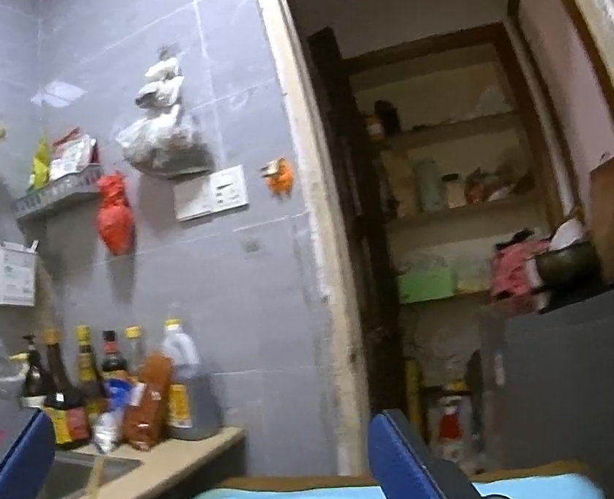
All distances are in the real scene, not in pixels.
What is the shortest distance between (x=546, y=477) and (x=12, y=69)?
153.9cm

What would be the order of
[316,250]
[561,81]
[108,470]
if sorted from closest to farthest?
1. [108,470]
2. [316,250]
3. [561,81]

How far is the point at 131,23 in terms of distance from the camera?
1.052 m

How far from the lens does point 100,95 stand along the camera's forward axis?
107.1cm

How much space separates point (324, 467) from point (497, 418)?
2.343 ft

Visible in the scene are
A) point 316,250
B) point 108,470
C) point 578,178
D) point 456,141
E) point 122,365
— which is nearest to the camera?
point 108,470

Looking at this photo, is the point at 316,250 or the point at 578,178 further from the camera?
the point at 578,178

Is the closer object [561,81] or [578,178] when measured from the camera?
[561,81]

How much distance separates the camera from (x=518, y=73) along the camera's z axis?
1.871 meters

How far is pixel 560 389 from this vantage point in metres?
1.032

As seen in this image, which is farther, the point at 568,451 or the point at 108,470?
the point at 568,451

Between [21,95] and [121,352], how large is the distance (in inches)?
32.63

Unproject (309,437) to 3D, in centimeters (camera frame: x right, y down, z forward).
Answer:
(1.6, 37.9, 86.7)

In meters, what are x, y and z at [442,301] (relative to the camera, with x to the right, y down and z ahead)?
(0.634, 0.225, 2.010)

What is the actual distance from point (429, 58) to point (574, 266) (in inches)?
52.33

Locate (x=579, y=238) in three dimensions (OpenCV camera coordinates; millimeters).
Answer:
(838, -52, 1187)

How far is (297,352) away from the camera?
0.886 metres

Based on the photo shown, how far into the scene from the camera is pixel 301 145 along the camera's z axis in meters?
0.907

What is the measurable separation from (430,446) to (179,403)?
1300mm

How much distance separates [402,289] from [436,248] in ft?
0.939

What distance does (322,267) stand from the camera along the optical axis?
34.78 inches

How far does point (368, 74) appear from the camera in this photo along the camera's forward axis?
86.28 inches

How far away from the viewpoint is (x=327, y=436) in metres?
0.858
